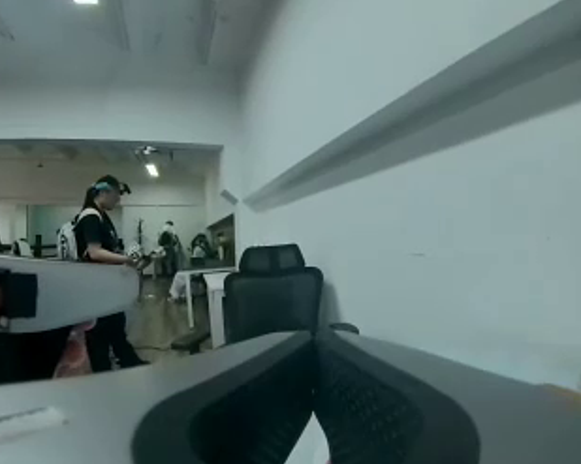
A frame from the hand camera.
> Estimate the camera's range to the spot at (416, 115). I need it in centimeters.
I'd estimate 89.0 cm.
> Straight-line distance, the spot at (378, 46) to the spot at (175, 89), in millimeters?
I get 2628 mm.
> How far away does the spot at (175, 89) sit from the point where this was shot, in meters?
Close to 2.745 m.
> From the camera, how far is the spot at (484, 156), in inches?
Approximately 26.6 in.
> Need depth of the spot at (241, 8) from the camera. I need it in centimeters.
That's 203.4 cm.
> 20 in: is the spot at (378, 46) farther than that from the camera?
Yes.
